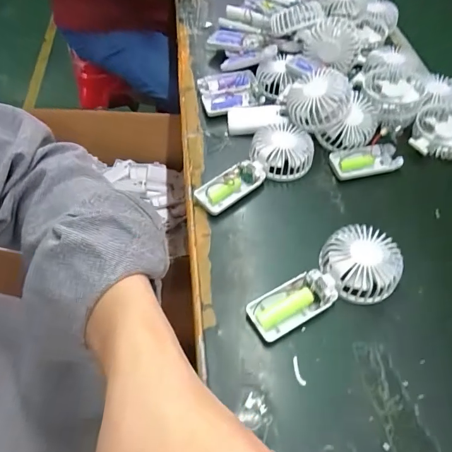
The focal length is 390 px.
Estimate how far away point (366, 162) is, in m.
0.529
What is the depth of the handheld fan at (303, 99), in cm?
56.1
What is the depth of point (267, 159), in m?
0.498
